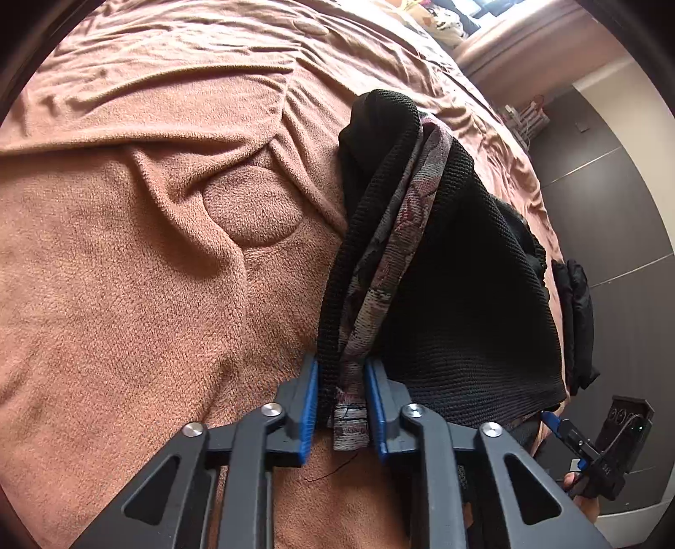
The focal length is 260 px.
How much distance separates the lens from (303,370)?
3.98 inches

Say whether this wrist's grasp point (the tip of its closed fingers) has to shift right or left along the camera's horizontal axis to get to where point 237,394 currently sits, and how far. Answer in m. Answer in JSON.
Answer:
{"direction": "left", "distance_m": 0.042}

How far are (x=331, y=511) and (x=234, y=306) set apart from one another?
11.3 cm

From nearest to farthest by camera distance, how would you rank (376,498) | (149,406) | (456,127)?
1. (149,406)
2. (376,498)
3. (456,127)

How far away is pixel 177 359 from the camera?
8.8 cm

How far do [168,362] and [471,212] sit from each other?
155 millimetres

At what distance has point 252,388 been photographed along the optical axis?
0.337 feet

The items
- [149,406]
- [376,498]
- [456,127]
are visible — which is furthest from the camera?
[456,127]

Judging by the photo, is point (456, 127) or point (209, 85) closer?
point (209, 85)

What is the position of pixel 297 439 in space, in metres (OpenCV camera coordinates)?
(-0.012, 0.044, 0.067)

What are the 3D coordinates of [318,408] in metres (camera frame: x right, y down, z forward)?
(-0.009, 0.052, 0.108)

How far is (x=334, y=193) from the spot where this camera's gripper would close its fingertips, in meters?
0.102

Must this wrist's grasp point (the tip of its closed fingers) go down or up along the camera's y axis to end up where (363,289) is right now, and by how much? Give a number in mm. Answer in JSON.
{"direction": "up", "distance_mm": 36}

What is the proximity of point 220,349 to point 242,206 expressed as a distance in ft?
0.238

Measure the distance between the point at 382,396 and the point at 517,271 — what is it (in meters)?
0.115

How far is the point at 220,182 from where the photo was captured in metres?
0.119

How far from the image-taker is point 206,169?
0.361 feet

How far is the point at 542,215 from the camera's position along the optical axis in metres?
0.542

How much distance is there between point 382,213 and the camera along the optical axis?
10.1cm

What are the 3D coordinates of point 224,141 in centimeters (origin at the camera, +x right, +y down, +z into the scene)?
(-6.6, -8.6, 12.0)

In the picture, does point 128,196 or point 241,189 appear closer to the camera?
point 128,196

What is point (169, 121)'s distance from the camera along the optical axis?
0.356 feet

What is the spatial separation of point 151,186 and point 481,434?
16.5 cm

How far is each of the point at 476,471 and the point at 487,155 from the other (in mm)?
546

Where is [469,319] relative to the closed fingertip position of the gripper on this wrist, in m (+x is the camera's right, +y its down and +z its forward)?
(0.075, -0.019, 0.006)

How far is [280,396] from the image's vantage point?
3.35 inches
